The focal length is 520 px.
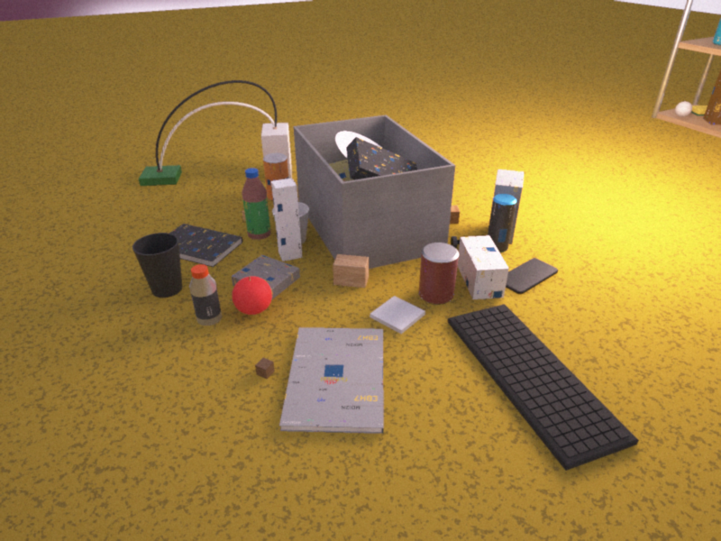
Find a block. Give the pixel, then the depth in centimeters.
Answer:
(351, 270), 111.2 centimeters

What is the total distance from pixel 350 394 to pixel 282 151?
910mm

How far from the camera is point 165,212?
1.430 m

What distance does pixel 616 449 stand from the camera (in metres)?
0.772

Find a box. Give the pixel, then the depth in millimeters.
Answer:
(482, 267), 1063 millimeters

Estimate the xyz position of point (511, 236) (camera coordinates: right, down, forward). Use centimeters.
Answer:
(36.6, -8.2, 127.1)

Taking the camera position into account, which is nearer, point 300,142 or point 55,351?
point 55,351

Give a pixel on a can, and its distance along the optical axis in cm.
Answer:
(275, 170), 142.6 cm

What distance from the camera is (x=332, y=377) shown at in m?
0.892

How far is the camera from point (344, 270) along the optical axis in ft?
3.658

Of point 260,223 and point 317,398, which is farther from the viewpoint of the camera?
point 260,223

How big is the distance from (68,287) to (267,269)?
0.433 meters

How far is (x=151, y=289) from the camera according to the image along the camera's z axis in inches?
43.28

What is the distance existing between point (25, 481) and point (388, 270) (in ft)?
2.501

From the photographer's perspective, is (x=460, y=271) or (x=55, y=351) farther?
(x=460, y=271)

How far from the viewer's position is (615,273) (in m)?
1.175

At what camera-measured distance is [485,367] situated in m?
0.920

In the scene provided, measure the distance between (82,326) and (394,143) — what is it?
33.92 inches

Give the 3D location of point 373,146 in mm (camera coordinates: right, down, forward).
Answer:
(29, -279, 1178)

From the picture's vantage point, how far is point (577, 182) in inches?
62.36
